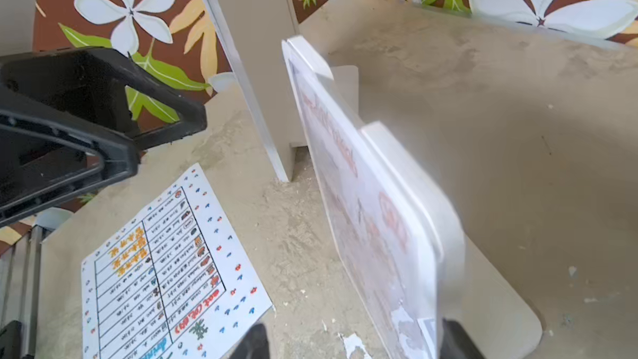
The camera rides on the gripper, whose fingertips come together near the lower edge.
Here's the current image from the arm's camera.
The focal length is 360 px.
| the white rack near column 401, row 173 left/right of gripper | right |
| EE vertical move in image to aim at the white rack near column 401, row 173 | up |
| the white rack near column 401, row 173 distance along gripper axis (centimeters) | 4 |
